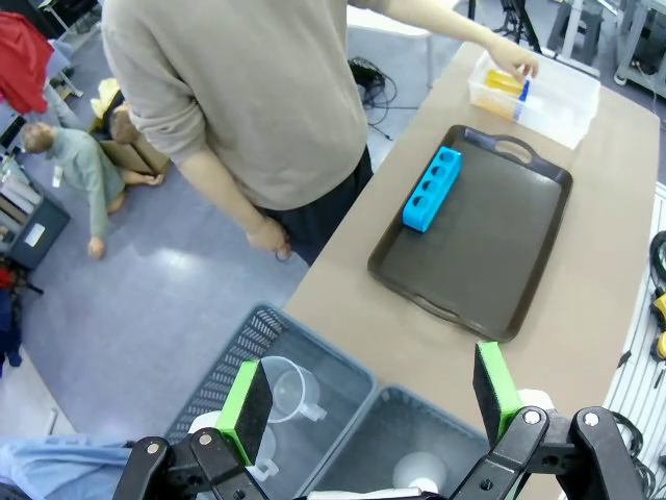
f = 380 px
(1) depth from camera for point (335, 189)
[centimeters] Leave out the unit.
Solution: 85.0
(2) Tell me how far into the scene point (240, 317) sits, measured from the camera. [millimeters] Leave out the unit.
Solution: 1696
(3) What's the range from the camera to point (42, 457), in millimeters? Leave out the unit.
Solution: 863
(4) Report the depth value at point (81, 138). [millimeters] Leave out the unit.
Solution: 1723
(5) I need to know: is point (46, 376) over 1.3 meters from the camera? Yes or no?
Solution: yes
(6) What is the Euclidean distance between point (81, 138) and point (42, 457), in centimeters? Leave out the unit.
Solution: 165.7
